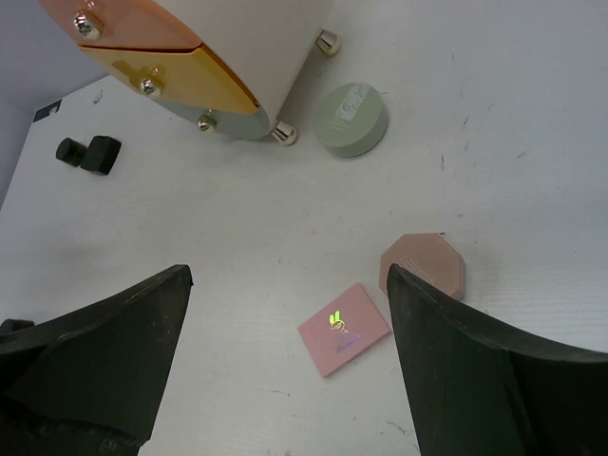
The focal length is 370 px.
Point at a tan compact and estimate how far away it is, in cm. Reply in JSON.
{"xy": [425, 254], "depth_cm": 29.4}
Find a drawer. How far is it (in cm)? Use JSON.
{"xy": [131, 24], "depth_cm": 29.3}
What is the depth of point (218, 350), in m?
0.397
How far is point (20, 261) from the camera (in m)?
0.682
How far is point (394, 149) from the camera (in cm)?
37.1
